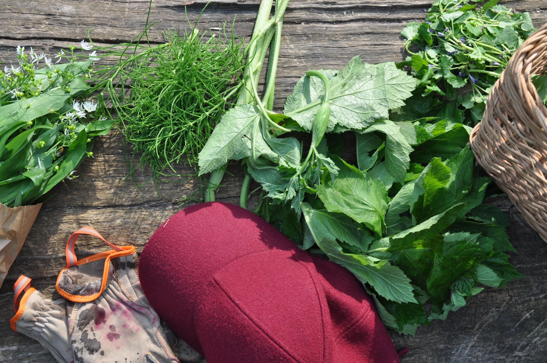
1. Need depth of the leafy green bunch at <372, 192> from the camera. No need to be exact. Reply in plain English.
Somewhere near 45 cm.
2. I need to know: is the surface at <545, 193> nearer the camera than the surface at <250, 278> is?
yes
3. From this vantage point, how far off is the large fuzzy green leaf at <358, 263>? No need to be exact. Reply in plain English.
Looks like 45 cm.
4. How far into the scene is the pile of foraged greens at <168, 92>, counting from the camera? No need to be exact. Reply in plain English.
I'd estimate 49 cm.
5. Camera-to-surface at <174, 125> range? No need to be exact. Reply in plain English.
51 cm.
